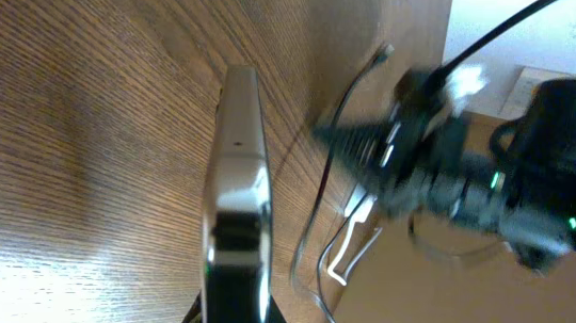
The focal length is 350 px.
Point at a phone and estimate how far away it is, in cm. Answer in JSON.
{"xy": [239, 191], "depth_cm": 6.0}
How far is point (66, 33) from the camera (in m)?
0.115
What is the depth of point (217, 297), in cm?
6.0
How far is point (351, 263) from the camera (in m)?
0.758
